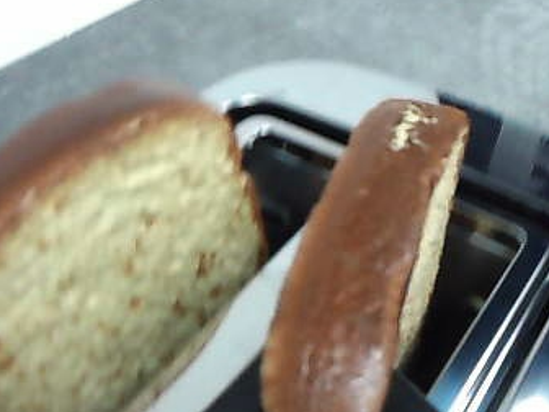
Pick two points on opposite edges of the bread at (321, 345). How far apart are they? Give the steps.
Real size ≈ 1.7 cm
Edges: (269, 332), (397, 365)
Size in the image = √((397 - 269)² + (365 - 332)²) = 132 px
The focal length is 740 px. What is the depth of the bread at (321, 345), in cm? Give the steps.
Distance = focal length · real size / size in the image = 740 · 1.7 / 132 = 9.5 cm
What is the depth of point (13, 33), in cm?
60.5
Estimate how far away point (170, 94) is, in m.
0.182
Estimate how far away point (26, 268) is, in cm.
15.1
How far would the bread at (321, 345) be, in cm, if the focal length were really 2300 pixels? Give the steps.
Distance = focal length · real size / size in the image = 2300 · 1.7 / 132 = 29.6 cm
